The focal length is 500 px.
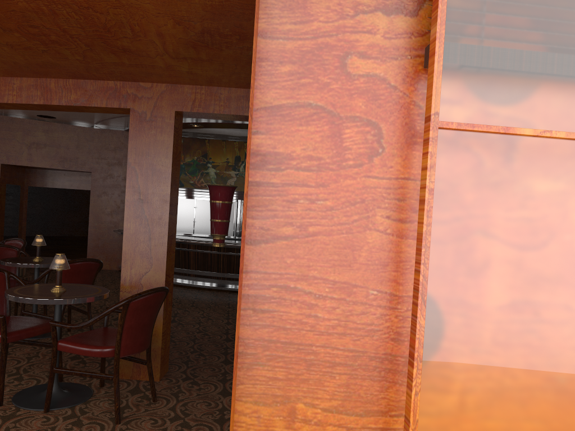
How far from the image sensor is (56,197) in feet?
76.7

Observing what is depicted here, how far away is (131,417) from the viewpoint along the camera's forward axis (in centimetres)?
311

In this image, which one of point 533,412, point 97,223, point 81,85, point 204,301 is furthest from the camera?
point 97,223

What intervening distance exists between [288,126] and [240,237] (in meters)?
12.1

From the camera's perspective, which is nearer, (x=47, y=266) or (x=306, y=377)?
(x=306, y=377)

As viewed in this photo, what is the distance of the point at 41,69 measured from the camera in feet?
11.6

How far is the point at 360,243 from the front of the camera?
4.32 feet

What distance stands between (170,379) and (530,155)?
3.30 metres

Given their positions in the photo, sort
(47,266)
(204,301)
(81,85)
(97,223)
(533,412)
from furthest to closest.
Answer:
(97,223), (204,301), (47,266), (81,85), (533,412)

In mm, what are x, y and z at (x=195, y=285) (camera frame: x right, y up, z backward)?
(-1951, -1343, -10518)

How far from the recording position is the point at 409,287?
133cm

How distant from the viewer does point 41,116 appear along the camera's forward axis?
13.2m

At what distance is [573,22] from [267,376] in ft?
3.90

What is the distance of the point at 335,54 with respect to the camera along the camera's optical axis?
4.27 feet

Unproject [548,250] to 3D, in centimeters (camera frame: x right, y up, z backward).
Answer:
(66, -7, -126)

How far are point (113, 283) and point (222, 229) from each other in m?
5.53

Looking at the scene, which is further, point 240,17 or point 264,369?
point 240,17

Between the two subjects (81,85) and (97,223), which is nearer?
(81,85)

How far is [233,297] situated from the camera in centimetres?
986

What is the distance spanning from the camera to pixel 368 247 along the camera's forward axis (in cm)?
132

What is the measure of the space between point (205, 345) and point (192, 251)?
19.6ft

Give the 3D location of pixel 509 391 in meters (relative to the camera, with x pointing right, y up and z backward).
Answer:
(0.56, -0.43, -1.26)

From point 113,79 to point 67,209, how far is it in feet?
72.5
